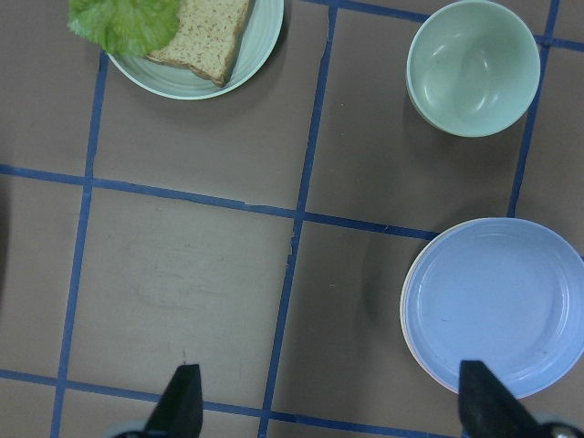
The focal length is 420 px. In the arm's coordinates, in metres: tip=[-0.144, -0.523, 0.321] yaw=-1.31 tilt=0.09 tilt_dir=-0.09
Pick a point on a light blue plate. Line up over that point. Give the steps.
Light blue plate: at (494, 292)
Going straight down, the gripper lands at: (298, 262)
Offset right in the image: about 0.225 m
Offset up in the image: about -0.040 m
Image right, in the arm's axes = (cos(yaw), sin(yaw)) = (cos(-1.31), sin(-1.31)) = (0.258, -0.966)
Image up, in the arm's axes = (-sin(yaw), cos(yaw)) = (0.966, 0.258)
Move = offset right * image right + offset up * image up = 0.225 * (0.258, -0.966) + (-0.040) * (0.966, 0.258) = (0.019, -0.228) m
New position = tip + move = (-0.144, -0.523) + (0.019, -0.228) = (-0.125, -0.751) m
Length of the move = sqrt(0.019^2 + (-0.228)^2) = 0.229 m
Already lined up (within 0.02 m)? 0.229 >= 0.02, so no
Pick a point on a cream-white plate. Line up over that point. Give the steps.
Cream-white plate: at (171, 82)
Going straight down, the gripper lands at: (298, 262)
Offset right in the image: about -0.136 m
Offset up in the image: about 0.204 m
Image right, in the arm's axes = (cos(yaw), sin(yaw)) = (cos(-1.31), sin(-1.31)) = (0.258, -0.966)
Image up, in the arm's axes = (-sin(yaw), cos(yaw)) = (0.966, 0.258)
Move = offset right * image right + offset up * image up = -0.136 * (0.258, -0.966) + 0.204 * (0.966, 0.258) = (0.162, 0.184) m
New position = tip + move = (-0.144, -0.523) + (0.162, 0.184) = (0.018, -0.339) m
Length of the move = sqrt(0.162^2 + 0.184^2) = 0.245 m
Already lined up (within 0.02 m)? 0.245 >= 0.02, so no
